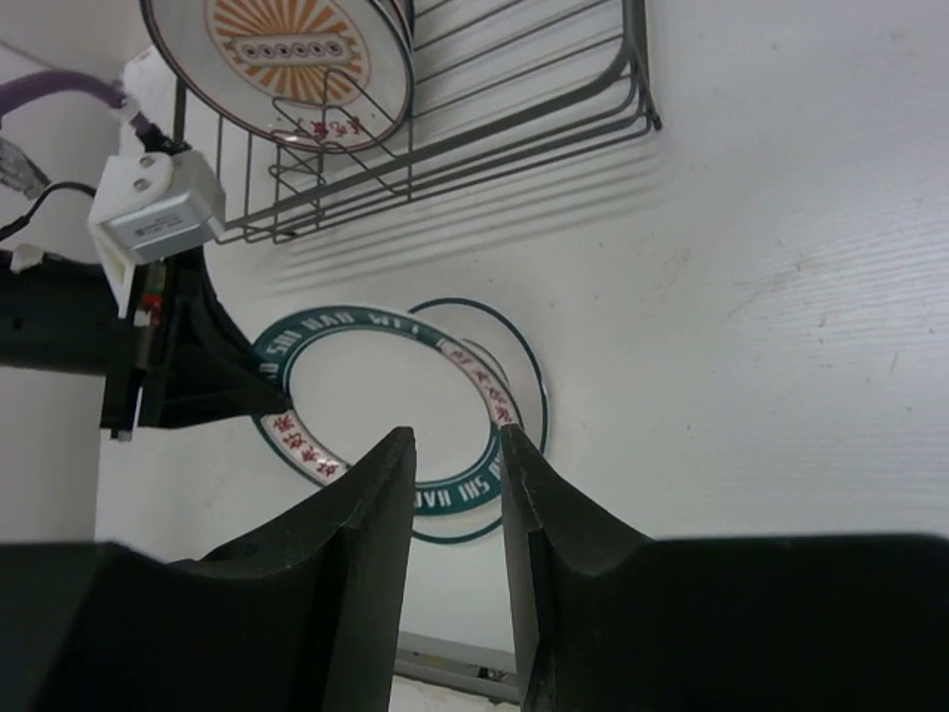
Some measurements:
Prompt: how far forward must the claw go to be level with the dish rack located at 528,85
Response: 0.360m

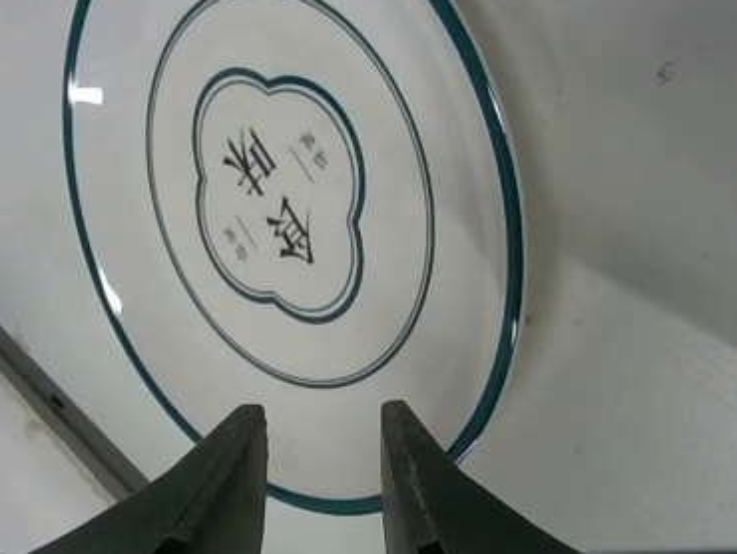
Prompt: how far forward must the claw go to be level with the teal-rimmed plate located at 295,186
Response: 0.092m

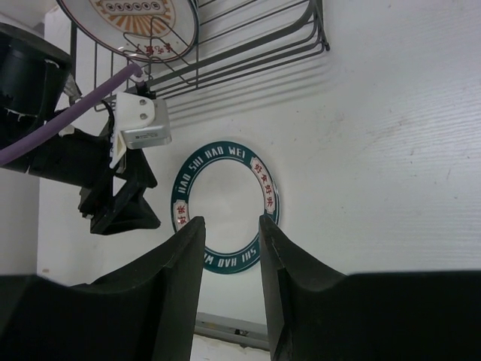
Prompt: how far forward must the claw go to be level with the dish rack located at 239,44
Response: 0.355m

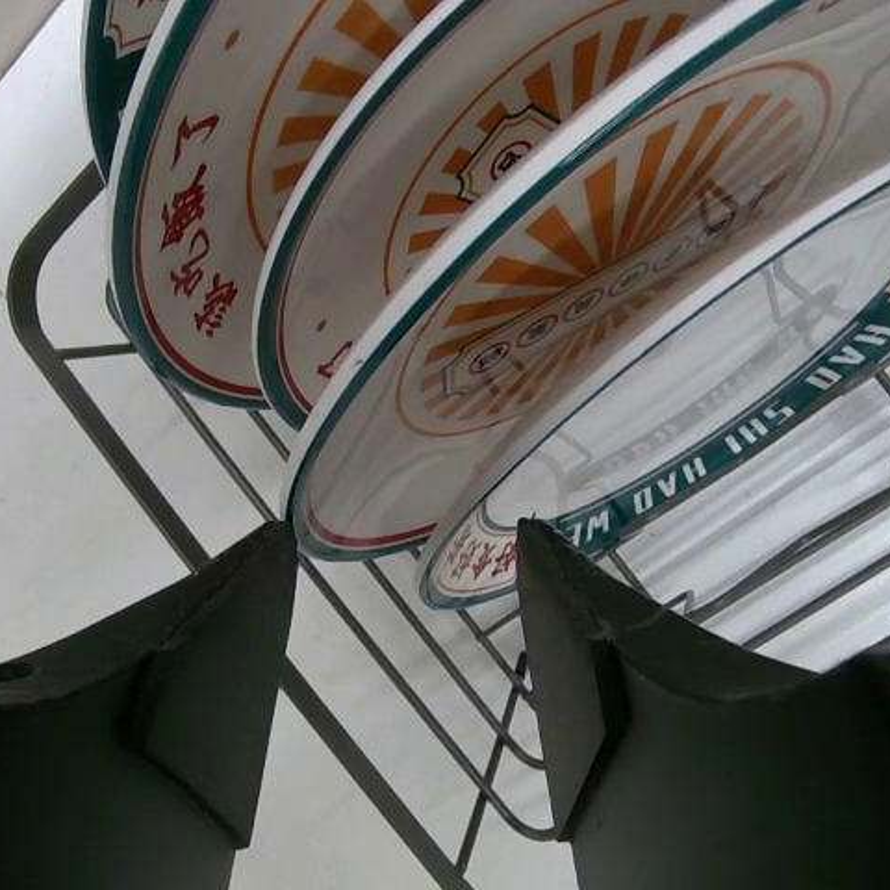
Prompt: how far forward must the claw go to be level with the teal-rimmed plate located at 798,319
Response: 0.084m

